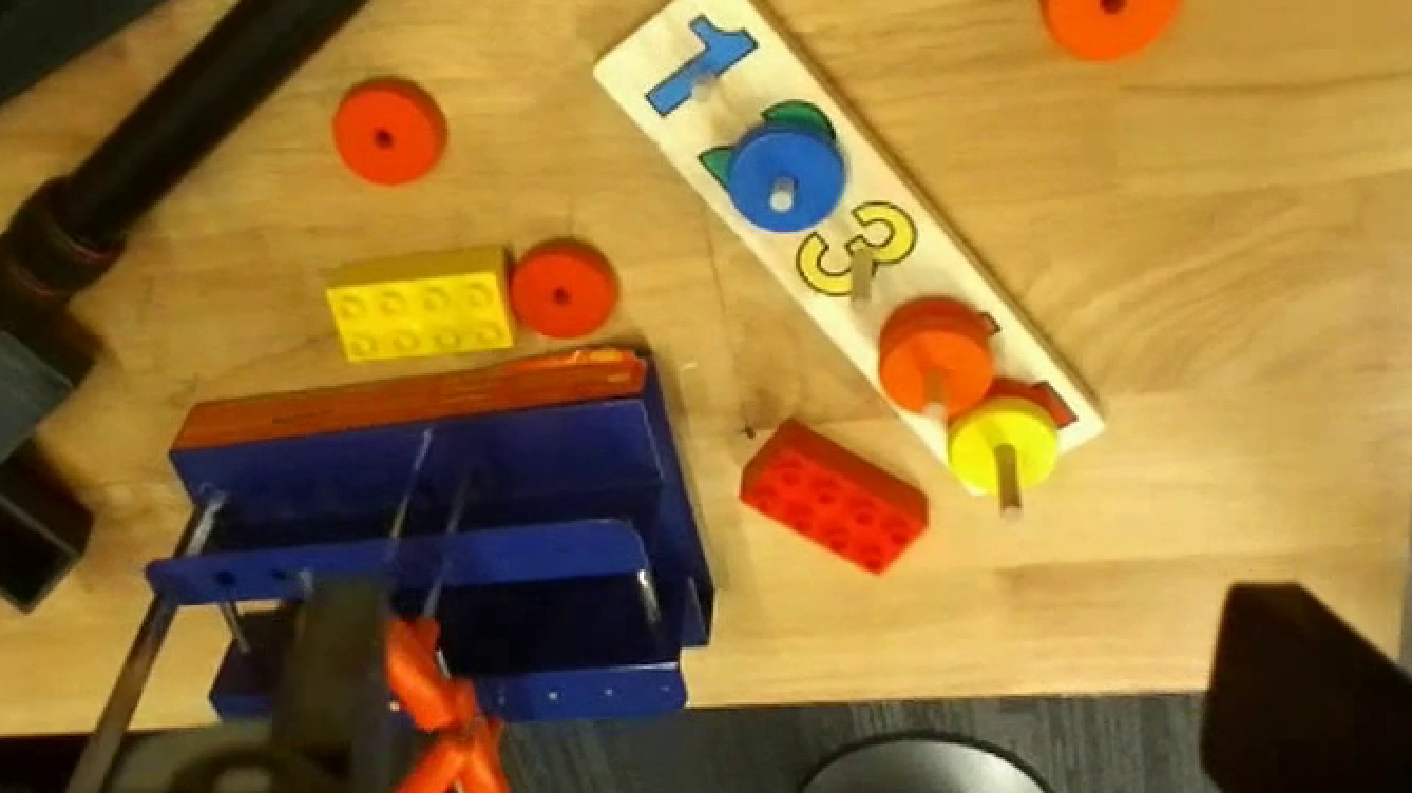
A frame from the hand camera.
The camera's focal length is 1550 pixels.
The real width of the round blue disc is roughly 38 millimeters.
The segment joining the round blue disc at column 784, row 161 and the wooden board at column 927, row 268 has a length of 66 millimeters.
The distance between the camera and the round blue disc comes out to 495 millimeters.
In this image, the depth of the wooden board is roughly 520 millimeters.
